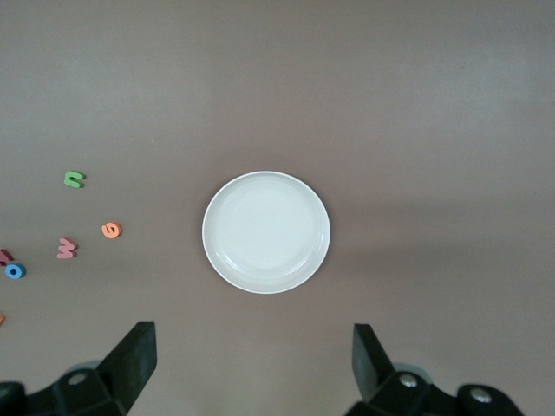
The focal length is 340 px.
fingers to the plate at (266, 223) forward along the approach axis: 0.376 metres
